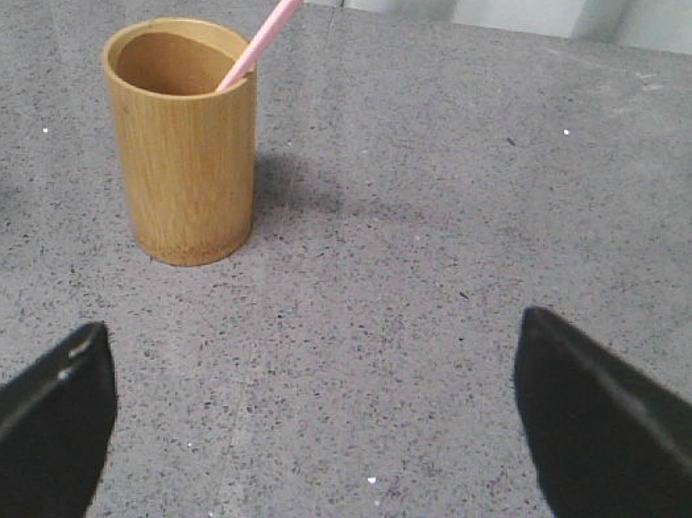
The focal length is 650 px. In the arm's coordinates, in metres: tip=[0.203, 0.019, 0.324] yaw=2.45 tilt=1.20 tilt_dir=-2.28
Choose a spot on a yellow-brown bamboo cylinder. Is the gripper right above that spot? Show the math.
Yellow-brown bamboo cylinder: pixel (185, 135)
Spot straight below the gripper: below the image
Offset right in the image ≈ -0.064 m
Offset up in the image ≈ 0.199 m
Image right, in the arm's axes = (cos(yaw), sin(yaw)) = (cos(2.45), sin(2.45)) = (-0.770, 0.638)
Image up, in the arm's axes = (-sin(yaw), cos(yaw)) = (-0.638, -0.770)
Move = offset right * image right + offset up * image up = -0.064 * (-0.770, 0.638) + 0.199 * (-0.638, -0.770) = (-0.078, -0.194) m
New position = tip + move = (0.203, 0.019) + (-0.078, -0.194) = (0.125, -0.175) m
Length of the move = sqrt((-0.078)^2 + (-0.194)^2) = 0.209 m
Lined up (within 0.02 m)? 0.209 >= 0.02, so no
